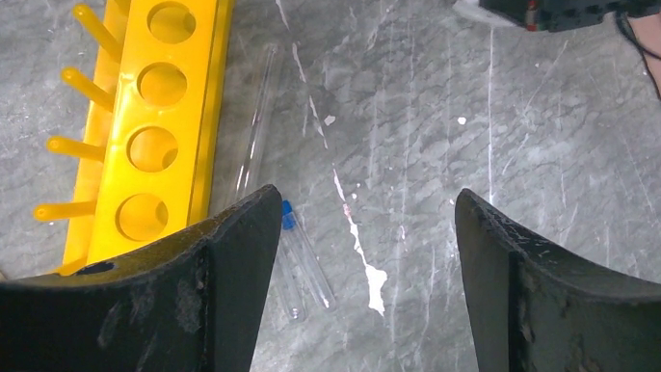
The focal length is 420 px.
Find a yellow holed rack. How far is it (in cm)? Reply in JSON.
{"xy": [145, 148], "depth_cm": 19.9}
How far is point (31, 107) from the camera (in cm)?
25.7
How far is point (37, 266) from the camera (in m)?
0.249
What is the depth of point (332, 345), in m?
0.297
